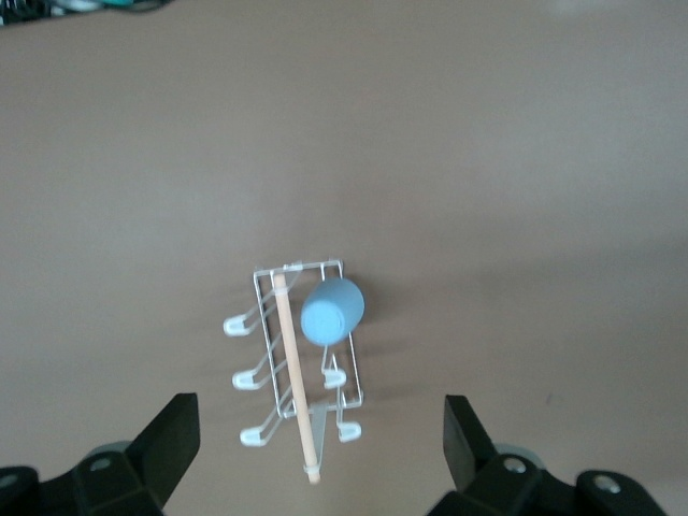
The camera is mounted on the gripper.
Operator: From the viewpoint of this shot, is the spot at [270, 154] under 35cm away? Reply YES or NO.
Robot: NO
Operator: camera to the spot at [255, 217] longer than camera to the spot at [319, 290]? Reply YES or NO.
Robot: YES
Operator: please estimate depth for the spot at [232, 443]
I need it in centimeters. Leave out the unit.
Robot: 66.9
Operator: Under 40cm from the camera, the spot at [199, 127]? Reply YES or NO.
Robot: NO
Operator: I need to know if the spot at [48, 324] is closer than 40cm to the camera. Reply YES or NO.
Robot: NO
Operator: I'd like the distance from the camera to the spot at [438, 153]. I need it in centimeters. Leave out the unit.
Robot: 61.1
